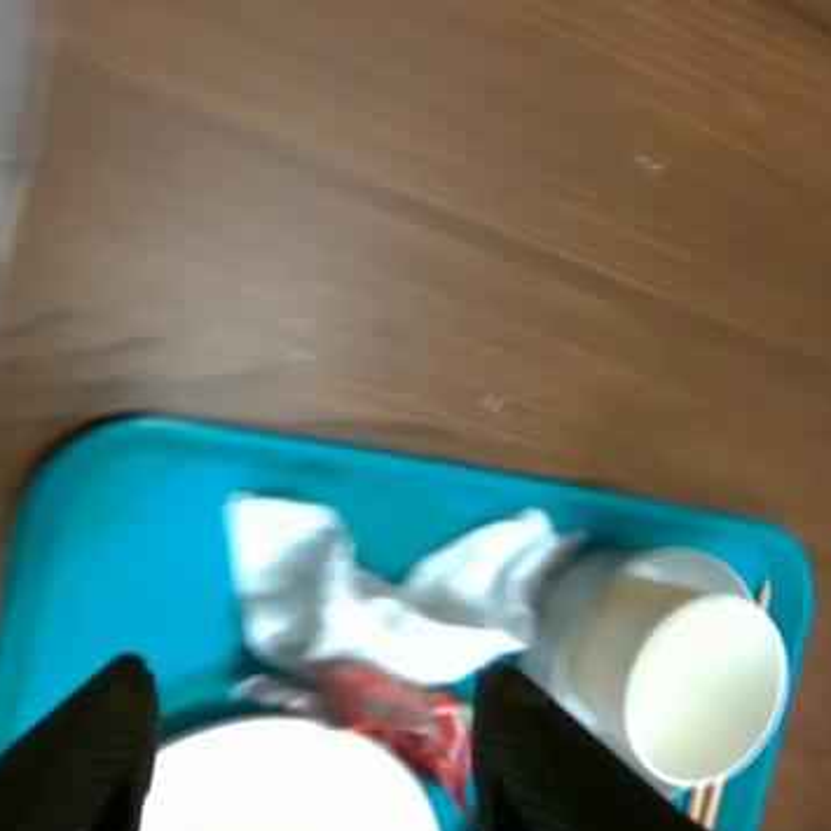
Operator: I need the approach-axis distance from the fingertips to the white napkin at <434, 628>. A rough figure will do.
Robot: 16 centimeters
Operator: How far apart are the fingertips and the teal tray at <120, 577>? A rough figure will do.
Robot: 23 centimeters
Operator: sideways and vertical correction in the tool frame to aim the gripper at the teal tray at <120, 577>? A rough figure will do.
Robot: left: 8 centimeters / down: 12 centimeters
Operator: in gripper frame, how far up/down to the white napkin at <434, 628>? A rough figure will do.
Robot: down: 13 centimeters
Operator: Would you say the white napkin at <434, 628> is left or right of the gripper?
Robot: right
